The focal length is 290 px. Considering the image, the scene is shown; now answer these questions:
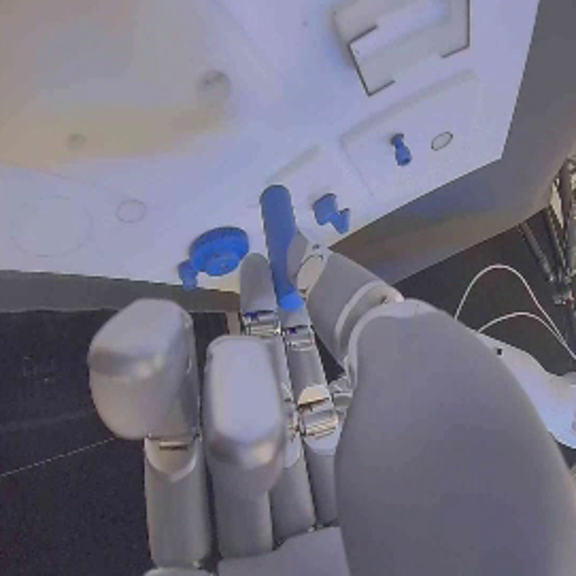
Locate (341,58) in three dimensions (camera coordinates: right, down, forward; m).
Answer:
(0.025, -0.111, 0.153)

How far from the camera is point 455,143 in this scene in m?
0.24

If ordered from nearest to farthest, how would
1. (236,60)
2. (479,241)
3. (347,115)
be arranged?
(236,60), (347,115), (479,241)

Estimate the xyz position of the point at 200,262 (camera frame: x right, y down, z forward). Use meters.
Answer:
(-0.085, -0.021, 0.281)

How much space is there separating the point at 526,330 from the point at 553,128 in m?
0.52

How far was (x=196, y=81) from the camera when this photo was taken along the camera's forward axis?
5.67 inches

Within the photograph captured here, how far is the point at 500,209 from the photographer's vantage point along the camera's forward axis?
0.45 meters

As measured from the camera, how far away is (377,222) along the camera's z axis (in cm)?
36.7

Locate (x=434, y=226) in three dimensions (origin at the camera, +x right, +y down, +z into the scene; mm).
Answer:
(245, -93, 447)

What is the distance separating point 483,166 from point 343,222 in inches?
7.70

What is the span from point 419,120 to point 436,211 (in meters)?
0.23

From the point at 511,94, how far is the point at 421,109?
0.314 ft

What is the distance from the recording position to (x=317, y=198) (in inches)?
10.93

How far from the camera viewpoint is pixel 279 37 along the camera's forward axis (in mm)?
135

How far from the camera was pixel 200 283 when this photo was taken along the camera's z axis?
13.68 inches

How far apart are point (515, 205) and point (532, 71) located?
1.238 feet

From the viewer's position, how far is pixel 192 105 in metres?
0.16

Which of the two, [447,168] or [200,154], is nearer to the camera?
[200,154]

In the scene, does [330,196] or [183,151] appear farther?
[330,196]

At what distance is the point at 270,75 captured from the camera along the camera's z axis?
0.15m

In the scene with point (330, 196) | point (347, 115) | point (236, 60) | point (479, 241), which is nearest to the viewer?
point (236, 60)

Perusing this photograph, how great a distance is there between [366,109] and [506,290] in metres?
0.67

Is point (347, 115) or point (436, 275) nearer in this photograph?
point (347, 115)
